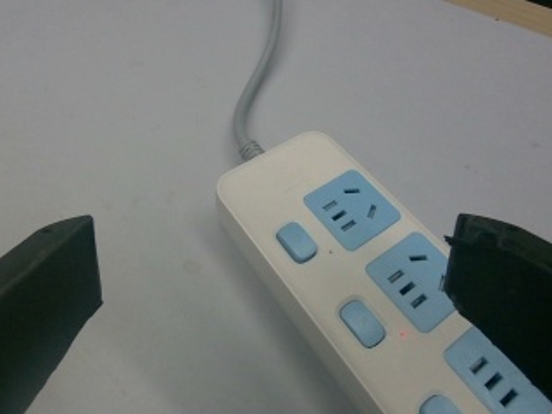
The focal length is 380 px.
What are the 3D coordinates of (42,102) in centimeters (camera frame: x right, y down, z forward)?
(-15.9, -7.1, 23.9)

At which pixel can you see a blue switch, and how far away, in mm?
(363, 321), 151 mm

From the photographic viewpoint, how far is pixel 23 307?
0.204 ft

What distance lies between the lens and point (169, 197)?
0.682ft

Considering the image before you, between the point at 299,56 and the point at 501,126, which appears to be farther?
the point at 299,56

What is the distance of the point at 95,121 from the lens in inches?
9.21

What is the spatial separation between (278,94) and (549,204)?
175 millimetres

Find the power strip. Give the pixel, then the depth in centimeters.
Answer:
(323,266), 16.2 centimeters

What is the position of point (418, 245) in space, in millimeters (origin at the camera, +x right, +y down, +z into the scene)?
(62, 17, 171)

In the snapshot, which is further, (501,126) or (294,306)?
(501,126)

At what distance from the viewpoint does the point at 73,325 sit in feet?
0.254

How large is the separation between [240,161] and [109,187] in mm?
78

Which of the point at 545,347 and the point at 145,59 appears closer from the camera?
the point at 545,347

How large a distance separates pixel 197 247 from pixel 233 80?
0.134m

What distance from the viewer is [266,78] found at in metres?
0.268

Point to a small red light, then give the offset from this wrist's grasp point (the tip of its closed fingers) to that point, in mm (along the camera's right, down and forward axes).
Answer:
(402, 330), offset (51, 42, 38)

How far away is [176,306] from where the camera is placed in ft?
0.577

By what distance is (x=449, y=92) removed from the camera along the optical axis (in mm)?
275

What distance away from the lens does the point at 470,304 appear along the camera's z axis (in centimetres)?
9.1

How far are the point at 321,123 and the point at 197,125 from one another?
0.081 metres
